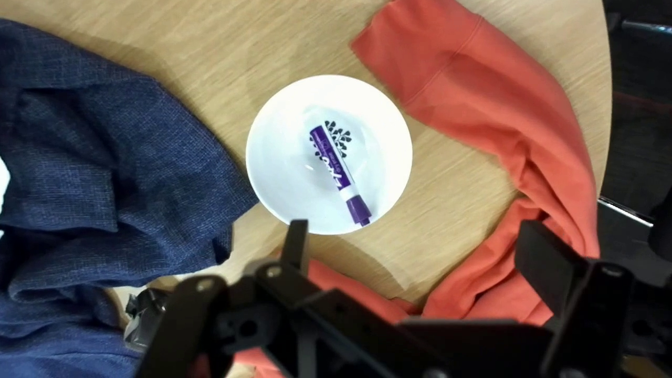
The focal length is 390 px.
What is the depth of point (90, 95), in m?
0.367
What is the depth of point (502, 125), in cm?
38.0
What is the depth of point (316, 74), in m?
0.375
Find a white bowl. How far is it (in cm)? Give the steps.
Location: (278, 141)
Edges: (245, 155), (412, 155)
Size in the image = 412 - 245 = 167 px
Physical size ~ 14.7 cm
Depth = focal length * physical size / size in the image = 390 * 14.7 / 167 = 34.3 cm
